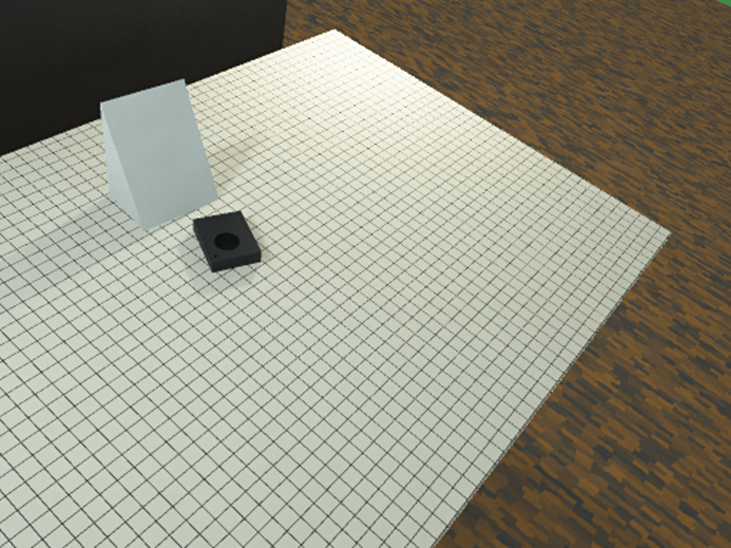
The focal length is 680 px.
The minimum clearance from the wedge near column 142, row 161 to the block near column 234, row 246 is 0.034 meters.
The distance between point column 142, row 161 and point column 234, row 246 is 0.174 meters.
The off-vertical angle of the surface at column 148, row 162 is 30 deg.
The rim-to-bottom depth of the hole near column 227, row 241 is 0.019 meters.
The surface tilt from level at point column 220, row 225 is 1 deg.
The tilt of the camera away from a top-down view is 44 deg.
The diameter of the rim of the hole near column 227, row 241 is 0.036 meters.
